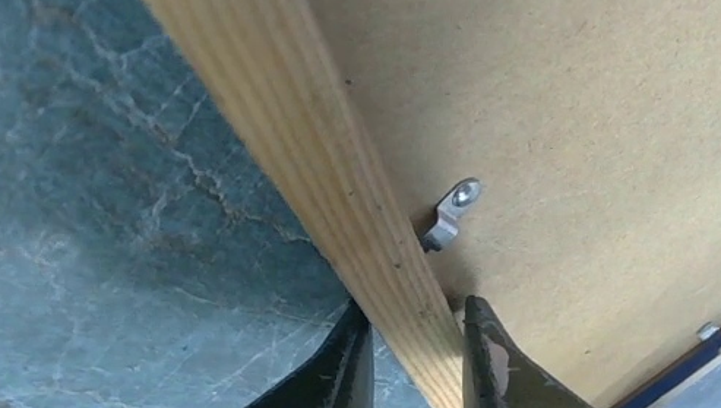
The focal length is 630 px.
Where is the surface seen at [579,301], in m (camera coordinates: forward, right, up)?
(0.187, 0.067, -0.030)

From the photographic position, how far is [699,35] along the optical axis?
129mm

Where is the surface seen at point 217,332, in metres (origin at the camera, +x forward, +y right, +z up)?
(0.131, -0.029, -0.026)

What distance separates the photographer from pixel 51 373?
0.387 ft

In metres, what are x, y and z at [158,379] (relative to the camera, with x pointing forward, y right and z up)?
(0.132, -0.041, -0.036)

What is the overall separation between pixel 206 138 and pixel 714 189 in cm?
14.9

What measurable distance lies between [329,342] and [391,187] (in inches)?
1.18

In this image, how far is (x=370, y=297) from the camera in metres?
0.13

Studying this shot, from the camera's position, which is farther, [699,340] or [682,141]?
[699,340]

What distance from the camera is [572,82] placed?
0.398 ft

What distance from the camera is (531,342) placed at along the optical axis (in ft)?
0.62

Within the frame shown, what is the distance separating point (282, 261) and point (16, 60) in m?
0.06

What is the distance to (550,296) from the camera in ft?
0.57

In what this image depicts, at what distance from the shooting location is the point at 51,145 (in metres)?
0.09

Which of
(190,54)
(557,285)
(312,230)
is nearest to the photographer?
(190,54)

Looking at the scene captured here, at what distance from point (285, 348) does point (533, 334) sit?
0.265 ft

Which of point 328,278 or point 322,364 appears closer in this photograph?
point 322,364

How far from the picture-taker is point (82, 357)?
0.12 metres

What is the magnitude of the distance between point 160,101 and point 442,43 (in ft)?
0.14

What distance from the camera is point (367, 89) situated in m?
0.10

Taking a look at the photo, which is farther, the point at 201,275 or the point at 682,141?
the point at 682,141

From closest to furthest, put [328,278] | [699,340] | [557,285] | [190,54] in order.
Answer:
[190,54] → [328,278] → [557,285] → [699,340]

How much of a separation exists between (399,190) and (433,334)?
0.146ft
